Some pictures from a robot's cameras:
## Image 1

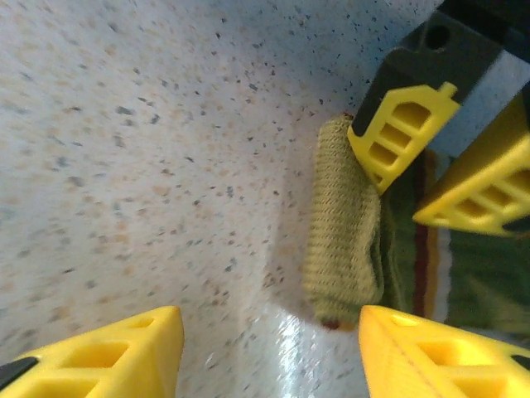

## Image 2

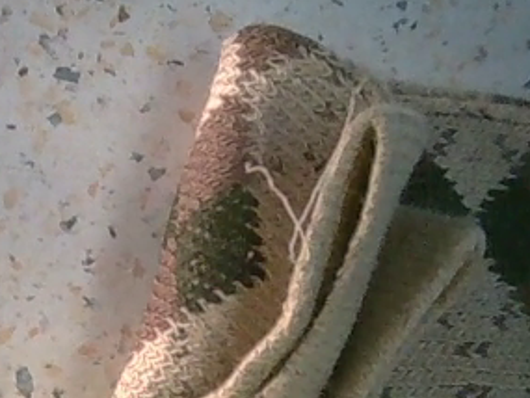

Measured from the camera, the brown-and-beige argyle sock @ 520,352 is 0.105 m away.
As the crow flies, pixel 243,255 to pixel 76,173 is 0.034 m.
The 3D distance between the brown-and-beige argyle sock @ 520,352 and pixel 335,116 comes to 0.042 m.
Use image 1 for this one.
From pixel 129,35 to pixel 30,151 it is 0.055 m.
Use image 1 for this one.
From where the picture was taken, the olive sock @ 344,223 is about 0.121 m away.
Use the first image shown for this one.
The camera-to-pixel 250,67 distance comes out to 0.140 m.
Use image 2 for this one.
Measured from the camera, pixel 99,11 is 0.115 m away.
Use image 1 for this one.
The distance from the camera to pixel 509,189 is 0.101 m.
